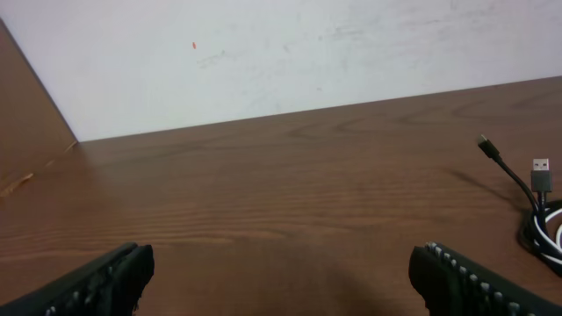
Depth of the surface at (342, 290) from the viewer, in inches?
10.1 inches

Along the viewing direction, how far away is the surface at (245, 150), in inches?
19.9 inches

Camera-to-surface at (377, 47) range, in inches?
21.4 inches

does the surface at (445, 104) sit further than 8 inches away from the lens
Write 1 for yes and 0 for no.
1

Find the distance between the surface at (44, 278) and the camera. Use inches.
12.8 inches

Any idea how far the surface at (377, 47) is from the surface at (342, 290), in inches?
17.9 inches

